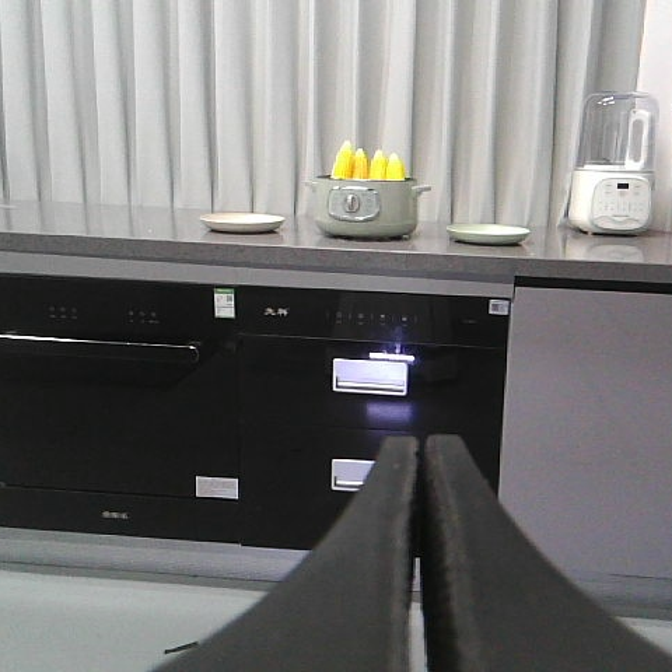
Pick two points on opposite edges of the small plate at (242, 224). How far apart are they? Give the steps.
Real span ≈ 19.5 cm
Opposite edges: (203, 224), (283, 224)
Span in the image = 283 - 203 = 80 px
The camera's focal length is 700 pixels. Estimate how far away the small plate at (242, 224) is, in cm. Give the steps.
Depth = focal length * real span / span in the image = 700 * 19.5 / 80 = 170.6 cm
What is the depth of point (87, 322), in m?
1.55
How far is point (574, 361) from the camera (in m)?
1.48
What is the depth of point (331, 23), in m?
1.98
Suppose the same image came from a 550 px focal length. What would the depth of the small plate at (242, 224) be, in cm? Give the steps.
Depth = focal length * real span / span in the image = 550 * 19.5 / 80 = 134.1 cm
